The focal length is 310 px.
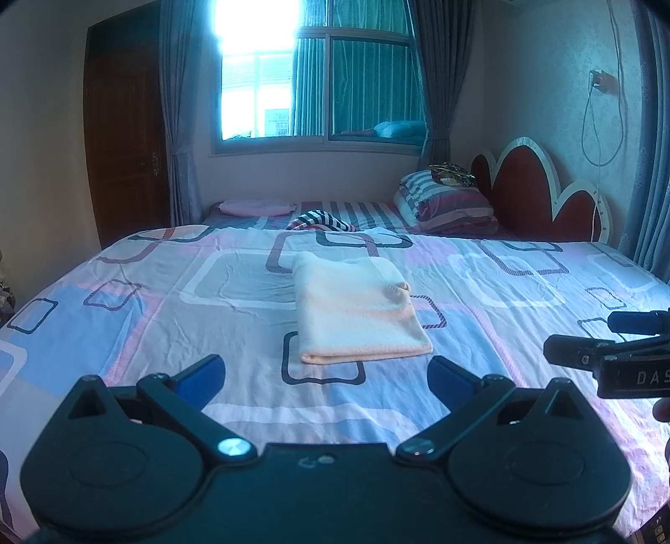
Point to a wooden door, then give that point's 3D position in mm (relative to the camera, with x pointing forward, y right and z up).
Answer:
(126,147), at (1978, -1656, 1121)

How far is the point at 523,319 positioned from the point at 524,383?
0.186 metres

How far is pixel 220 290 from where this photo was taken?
56.3 centimetres

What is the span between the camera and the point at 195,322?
1.535 ft

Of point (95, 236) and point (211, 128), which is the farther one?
point (95, 236)

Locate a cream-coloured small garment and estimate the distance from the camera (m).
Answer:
[358, 314], 0.472 m

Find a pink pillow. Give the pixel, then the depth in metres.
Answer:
(256,207), 2.047 metres

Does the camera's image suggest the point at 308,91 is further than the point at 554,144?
Yes

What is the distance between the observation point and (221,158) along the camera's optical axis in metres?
2.160

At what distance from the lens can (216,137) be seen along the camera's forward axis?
6.955 feet

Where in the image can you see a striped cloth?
[320, 221]

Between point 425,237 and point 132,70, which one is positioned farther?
point 132,70

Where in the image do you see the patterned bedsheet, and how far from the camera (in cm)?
(126, 301), 49.8 cm

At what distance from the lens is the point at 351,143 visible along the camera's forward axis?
2.184m

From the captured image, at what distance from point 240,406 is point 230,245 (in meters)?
0.516

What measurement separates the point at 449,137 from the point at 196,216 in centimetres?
205.2

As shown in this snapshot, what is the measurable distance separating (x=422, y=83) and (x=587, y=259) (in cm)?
177.8

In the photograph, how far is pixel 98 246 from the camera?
7.696 ft

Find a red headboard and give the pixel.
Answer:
(528, 184)

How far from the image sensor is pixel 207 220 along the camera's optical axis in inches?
76.40

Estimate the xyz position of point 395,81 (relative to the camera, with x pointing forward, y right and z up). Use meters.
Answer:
(2.060, 0.530, 1.605)

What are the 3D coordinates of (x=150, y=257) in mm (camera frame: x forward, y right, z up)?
(675, -436, 64)

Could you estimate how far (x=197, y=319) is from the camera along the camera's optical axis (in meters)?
0.477
